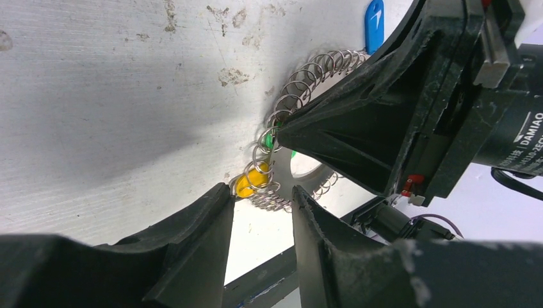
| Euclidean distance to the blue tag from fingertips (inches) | 6.9 |
